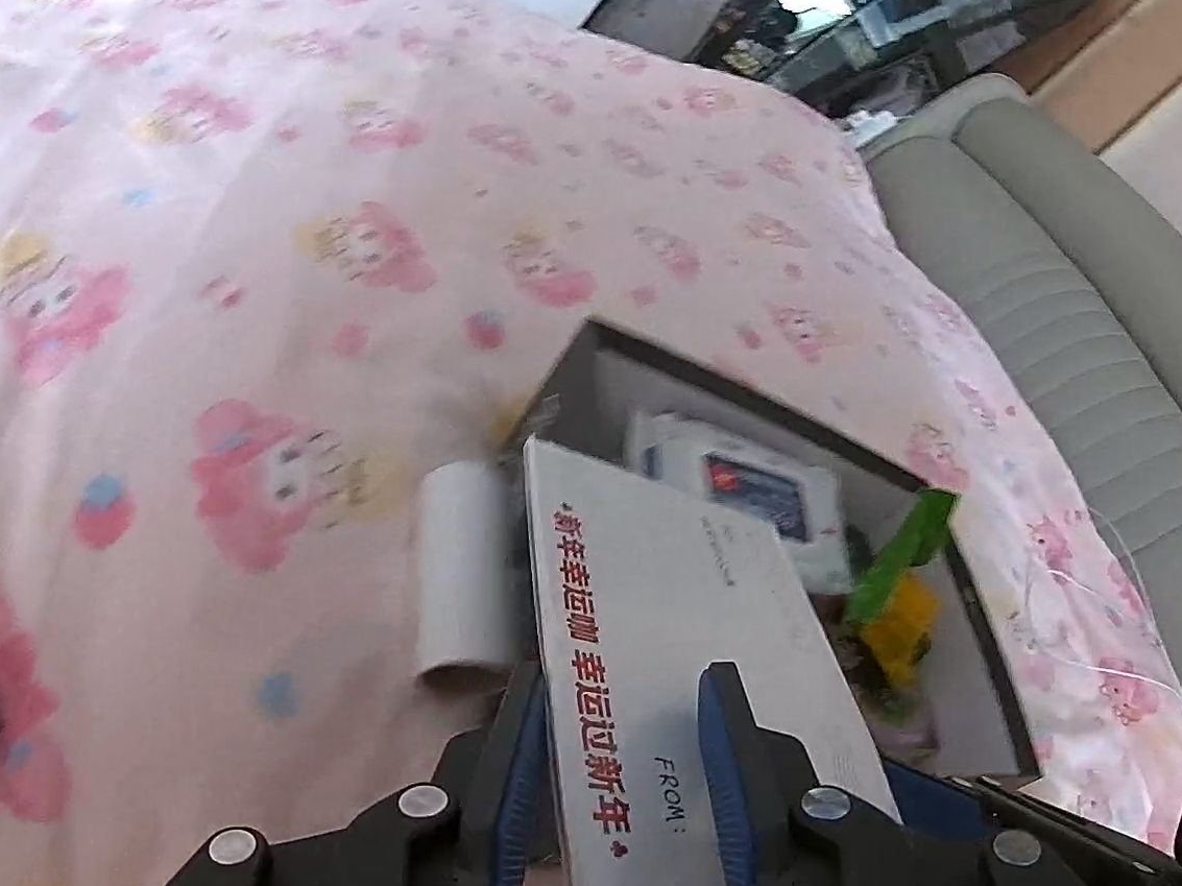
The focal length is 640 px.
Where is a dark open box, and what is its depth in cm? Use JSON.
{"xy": [584, 361], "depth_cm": 30.1}
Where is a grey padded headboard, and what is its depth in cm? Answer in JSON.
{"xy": [1095, 340], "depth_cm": 73.2}
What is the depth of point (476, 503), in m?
0.283
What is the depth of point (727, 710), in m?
0.102
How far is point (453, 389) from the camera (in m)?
0.352
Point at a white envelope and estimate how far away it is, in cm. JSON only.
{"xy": [678, 664], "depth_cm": 13.7}
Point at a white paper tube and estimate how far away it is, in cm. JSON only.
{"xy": [464, 570], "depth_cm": 26.4}
